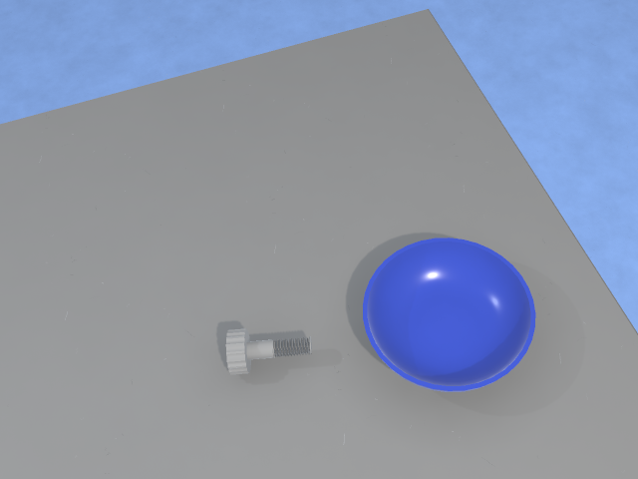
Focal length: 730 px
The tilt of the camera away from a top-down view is 34 deg.
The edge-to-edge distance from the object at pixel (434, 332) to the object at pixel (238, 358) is 0.036 metres.
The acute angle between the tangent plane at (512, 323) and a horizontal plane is 46 deg.
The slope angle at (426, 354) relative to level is 0 deg.
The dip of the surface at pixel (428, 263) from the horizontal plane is 49 deg.
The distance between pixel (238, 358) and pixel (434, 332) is 0.129 metres.
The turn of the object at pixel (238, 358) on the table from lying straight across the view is 3 deg.
